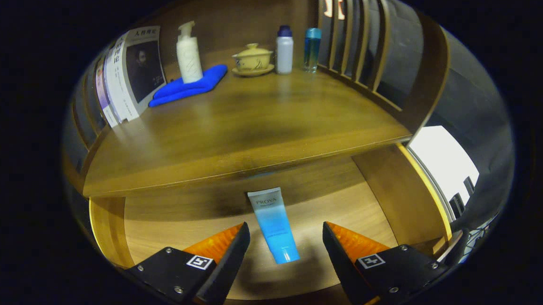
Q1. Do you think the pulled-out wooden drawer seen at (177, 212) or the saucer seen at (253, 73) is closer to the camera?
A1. The pulled-out wooden drawer is nearer.

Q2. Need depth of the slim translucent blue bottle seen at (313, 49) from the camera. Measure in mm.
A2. It's about 254 mm away.

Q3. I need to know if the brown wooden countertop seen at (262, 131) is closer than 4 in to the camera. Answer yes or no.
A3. no

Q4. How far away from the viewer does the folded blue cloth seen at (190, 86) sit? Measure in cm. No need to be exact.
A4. Maybe 22 cm.

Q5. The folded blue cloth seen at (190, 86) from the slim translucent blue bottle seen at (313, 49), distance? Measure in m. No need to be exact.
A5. That's roughly 0.26 m.

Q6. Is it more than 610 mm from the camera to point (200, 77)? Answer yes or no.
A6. no

